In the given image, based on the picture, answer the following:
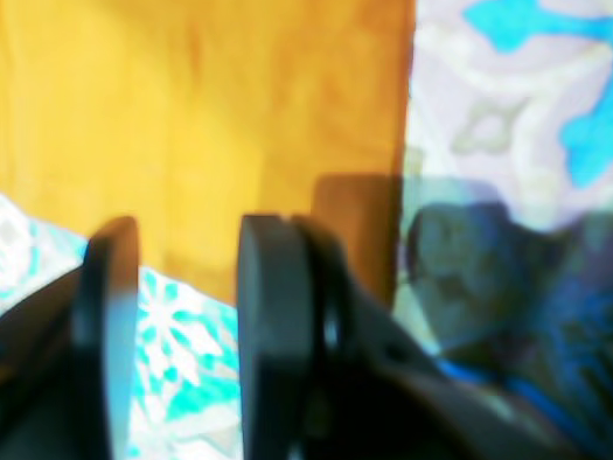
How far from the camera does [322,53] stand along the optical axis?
0.177 metres

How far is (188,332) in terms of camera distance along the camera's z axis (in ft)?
0.798

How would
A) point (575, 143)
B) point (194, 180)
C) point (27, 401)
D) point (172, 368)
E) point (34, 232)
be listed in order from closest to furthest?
point (27, 401) < point (575, 143) < point (194, 180) < point (172, 368) < point (34, 232)

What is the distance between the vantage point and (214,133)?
0.678 feet

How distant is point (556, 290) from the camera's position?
155 millimetres

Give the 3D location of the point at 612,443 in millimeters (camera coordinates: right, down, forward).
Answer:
(71, 51, 157)

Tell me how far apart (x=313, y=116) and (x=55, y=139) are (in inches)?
5.26

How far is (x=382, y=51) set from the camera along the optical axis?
16.7 cm

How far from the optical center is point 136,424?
282mm

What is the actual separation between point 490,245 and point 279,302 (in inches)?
3.34

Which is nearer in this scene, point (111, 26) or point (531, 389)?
point (531, 389)

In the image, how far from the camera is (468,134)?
15.9 centimetres

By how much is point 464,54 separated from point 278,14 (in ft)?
0.178

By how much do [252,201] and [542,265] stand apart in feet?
0.288

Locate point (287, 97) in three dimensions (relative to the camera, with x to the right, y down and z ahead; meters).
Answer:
(-0.006, -0.037, 0.187)

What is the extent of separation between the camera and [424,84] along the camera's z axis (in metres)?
0.163

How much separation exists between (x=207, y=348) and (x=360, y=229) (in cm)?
9.0

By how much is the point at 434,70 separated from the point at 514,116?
22mm

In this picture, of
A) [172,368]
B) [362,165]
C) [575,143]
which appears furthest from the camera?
[172,368]

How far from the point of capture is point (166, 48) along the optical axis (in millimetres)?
211

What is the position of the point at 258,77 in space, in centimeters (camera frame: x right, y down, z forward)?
(-1.5, -4.4, 19.1)

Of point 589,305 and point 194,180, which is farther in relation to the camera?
point 194,180
